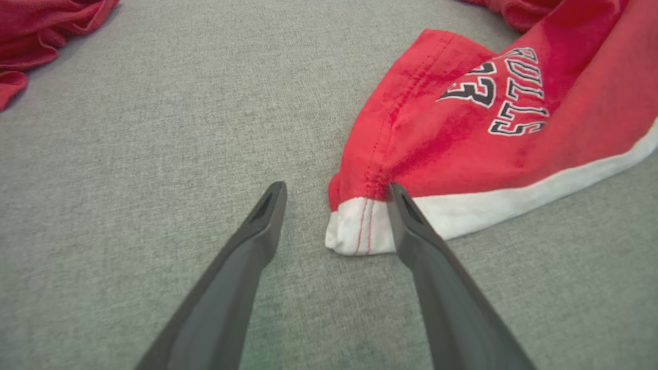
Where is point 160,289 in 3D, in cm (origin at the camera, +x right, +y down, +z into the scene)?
(-6.3, 4.2, 9.2)

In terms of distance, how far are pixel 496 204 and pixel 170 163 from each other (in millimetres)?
150

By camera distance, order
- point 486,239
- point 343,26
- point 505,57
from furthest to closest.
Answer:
1. point 343,26
2. point 505,57
3. point 486,239

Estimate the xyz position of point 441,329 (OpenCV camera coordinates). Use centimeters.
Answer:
(2.8, 3.7, 6.0)

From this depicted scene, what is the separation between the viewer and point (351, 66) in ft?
0.519

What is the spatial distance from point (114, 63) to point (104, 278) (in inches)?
5.50

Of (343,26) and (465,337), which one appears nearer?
(465,337)

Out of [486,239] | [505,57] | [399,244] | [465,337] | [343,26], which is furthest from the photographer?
[343,26]

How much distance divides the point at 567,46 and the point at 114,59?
0.280 meters

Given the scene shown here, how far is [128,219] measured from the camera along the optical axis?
103 millimetres

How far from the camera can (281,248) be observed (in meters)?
0.102

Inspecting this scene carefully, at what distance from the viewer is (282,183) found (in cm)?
10.0

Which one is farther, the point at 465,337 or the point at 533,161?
the point at 533,161

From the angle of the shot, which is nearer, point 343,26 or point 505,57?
point 505,57

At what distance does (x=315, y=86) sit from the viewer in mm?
147

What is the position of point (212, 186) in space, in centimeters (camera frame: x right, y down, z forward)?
(-5.2, 0.4, 11.2)

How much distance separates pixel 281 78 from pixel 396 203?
0.104 metres

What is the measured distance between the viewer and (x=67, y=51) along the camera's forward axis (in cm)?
16.6

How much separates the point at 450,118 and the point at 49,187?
7.43 inches

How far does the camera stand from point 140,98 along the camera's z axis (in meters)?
0.138

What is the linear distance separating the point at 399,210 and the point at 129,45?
0.208 metres

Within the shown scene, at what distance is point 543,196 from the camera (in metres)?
0.112

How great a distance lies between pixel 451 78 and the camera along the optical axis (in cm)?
14.6
